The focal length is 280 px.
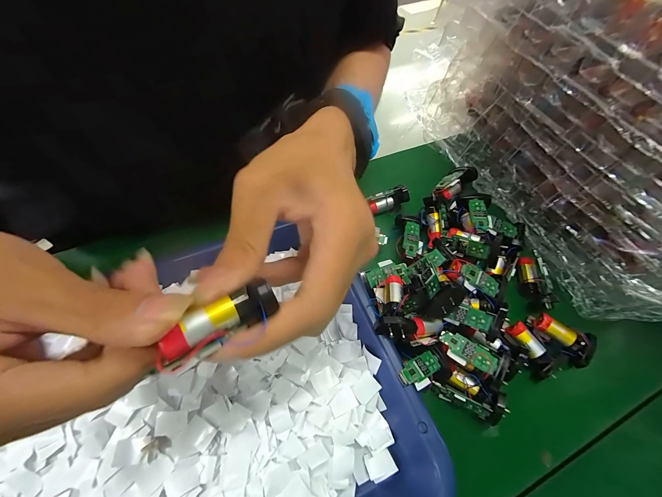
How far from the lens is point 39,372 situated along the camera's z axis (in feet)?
0.294

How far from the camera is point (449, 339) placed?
227mm

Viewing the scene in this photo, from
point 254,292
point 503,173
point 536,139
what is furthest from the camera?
point 503,173

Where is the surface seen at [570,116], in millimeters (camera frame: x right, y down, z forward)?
(189, -104, 224)

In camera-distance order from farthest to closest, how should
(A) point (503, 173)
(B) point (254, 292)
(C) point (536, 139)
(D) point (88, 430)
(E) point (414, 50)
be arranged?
(E) point (414, 50), (A) point (503, 173), (C) point (536, 139), (D) point (88, 430), (B) point (254, 292)

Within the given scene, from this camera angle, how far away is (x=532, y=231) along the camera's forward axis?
307 mm

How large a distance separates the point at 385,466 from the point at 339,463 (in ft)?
0.114

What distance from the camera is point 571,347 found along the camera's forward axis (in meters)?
0.248

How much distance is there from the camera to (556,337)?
0.827ft

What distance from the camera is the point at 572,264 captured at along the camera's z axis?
0.278 meters

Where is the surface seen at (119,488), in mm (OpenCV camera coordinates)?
(-132, 149, 177)

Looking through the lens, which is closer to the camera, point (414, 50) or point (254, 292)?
point (254, 292)

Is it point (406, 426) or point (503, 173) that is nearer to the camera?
point (406, 426)

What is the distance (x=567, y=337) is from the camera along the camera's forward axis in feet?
0.807

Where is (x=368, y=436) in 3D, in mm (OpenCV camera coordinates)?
(28, 140, 211)

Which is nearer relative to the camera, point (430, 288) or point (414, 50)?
point (430, 288)

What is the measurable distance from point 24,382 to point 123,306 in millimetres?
32

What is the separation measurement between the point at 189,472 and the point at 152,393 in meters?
0.058

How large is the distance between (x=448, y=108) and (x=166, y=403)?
42.9 centimetres

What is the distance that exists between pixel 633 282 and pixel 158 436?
1.241 feet

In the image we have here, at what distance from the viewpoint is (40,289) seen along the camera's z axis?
96 millimetres

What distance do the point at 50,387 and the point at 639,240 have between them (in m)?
0.360

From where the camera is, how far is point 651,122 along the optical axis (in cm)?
18.3
